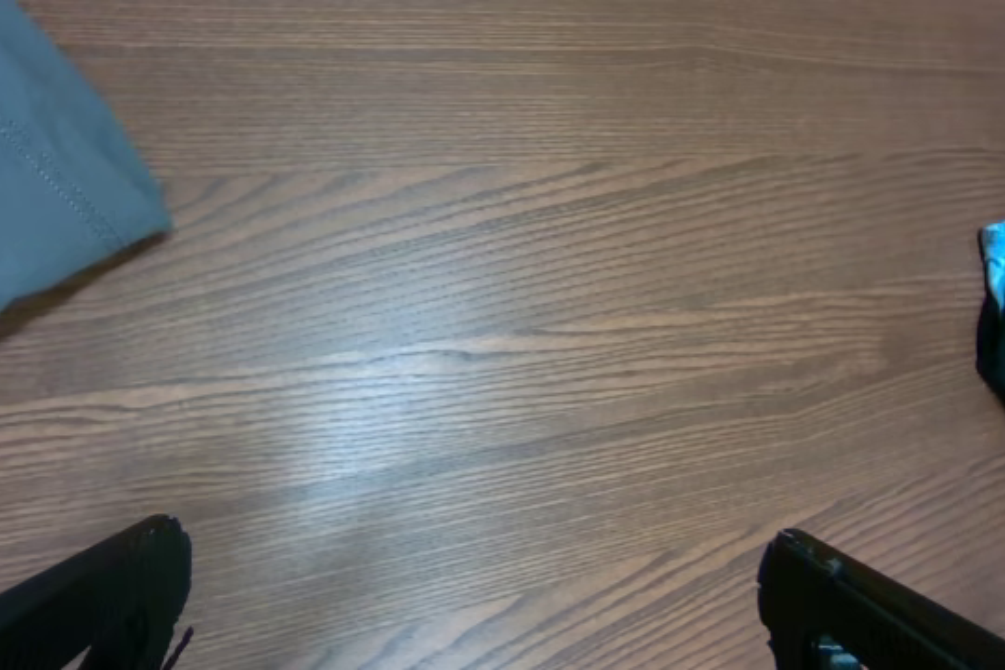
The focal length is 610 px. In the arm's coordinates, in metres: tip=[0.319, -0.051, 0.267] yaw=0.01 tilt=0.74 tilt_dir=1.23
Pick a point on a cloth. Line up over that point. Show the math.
Cloth: at (19, 188)
Where the gripper would land: (334, 495)
Offset right in the picture: about -0.161 m
Offset up in the picture: about 0.141 m
Picture right, in the arm's axes = (cos(yaw), sin(yaw)) = (cos(0.01), sin(0.01)) = (1.000, 0.010)
Picture up, in the arm's axes = (-sin(yaw), cos(yaw)) = (-0.010, 1.000)
Move = offset right * picture right + offset up * picture up = -0.161 * (1.000, 0.010) + 0.141 * (-0.010, 1.000) = (-0.162, 0.139) m
Target = tip + move = (0.319, -0.051) + (-0.162, 0.139) = (0.157, 0.088) m
Distance to move = sqrt((-0.162)^2 + 0.139^2) = 0.213 m
Lined up already (within 0.02 m)? 0.213 >= 0.02, so no
